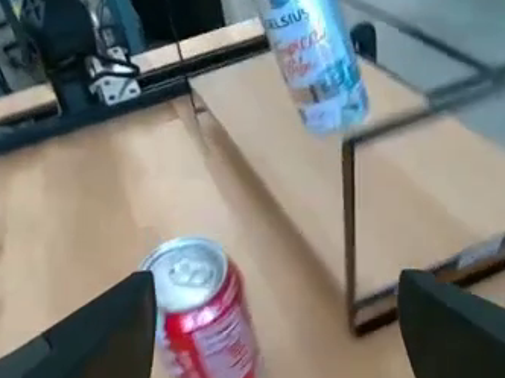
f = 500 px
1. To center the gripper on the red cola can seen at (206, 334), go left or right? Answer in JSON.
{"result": "left"}
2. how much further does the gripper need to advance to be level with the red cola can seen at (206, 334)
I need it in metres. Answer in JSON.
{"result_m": 0.139}
